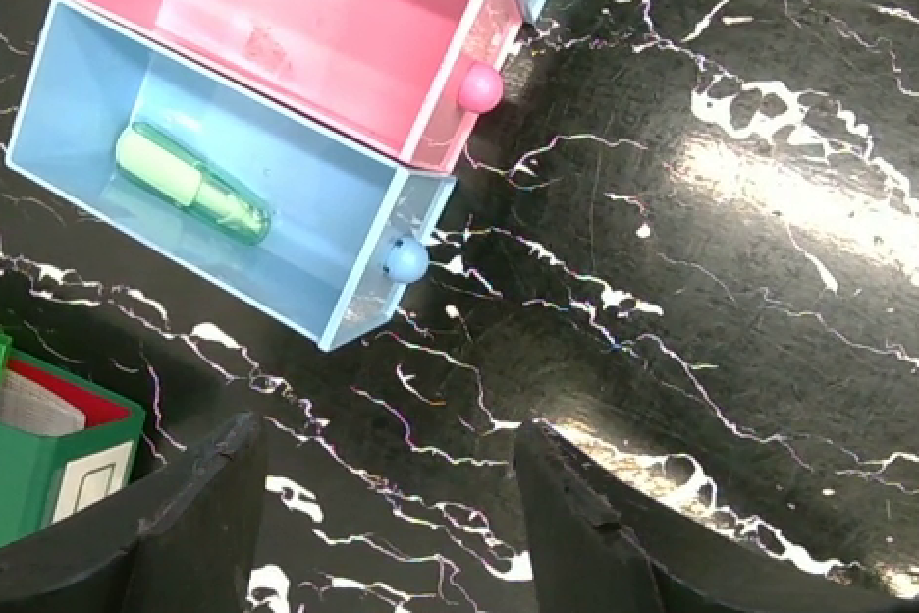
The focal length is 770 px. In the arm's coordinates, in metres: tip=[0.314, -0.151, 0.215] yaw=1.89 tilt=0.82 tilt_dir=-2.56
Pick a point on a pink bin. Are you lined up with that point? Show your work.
Pink bin: at (374, 24)
Spot straight below the gripper: (519, 344)
Gap right in the image ≈ -0.067 m
Gap up in the image ≈ 0.142 m
Image right, in the arm's axes = (cos(yaw), sin(yaw)) = (cos(1.89), sin(1.89)) = (-0.314, 0.949)
Image up, in the arm's axes = (-sin(yaw), cos(yaw)) = (-0.949, -0.314)
Move = gap right · image right + gap up · image up = -0.067 · (-0.314, 0.949) + 0.142 · (-0.949, -0.314) = (-0.114, -0.108) m
New position = tip + move = (0.314, -0.151) + (-0.114, -0.108) = (0.200, -0.259) m
Distance to move = √((-0.114)² + (-0.108)²) = 0.157 m
Lined up (within 0.02 m)? 0.157 ≥ 0.02, so no
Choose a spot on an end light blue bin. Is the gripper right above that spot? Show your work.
End light blue bin: at (334, 189)
Spot straight below the gripper: (519, 344)
Gap right in the image ≈ -0.086 m
Gap up in the image ≈ 0.069 m
Image right, in the arm's axes = (cos(yaw), sin(yaw)) = (cos(1.89), sin(1.89)) = (-0.314, 0.949)
Image up, in the arm's axes = (-sin(yaw), cos(yaw)) = (-0.949, -0.314)
Move = gap right · image right + gap up · image up = -0.086 · (-0.314, 0.949) + 0.069 · (-0.949, -0.314) = (-0.038, -0.103) m
New position = tip + move = (0.314, -0.151) + (-0.038, -0.103) = (0.276, -0.254) m
Distance to move = √((-0.038)² + (-0.103)²) = 0.110 m
Lined up (within 0.02 m)? 0.110 ≥ 0.02, so no
